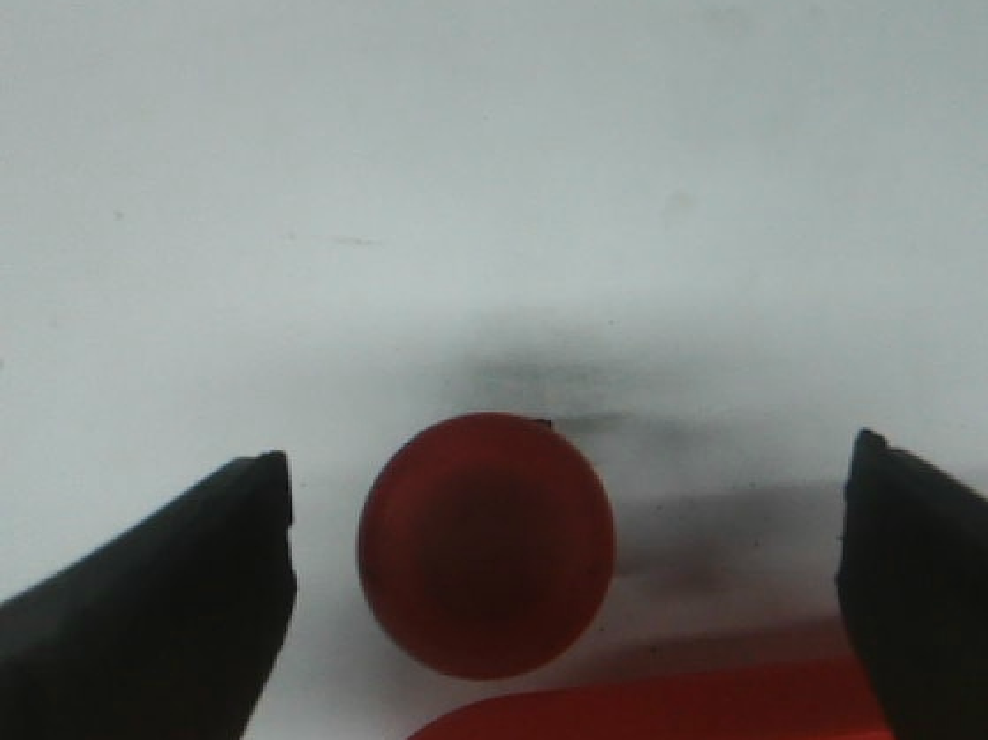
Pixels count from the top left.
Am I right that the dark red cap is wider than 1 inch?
yes

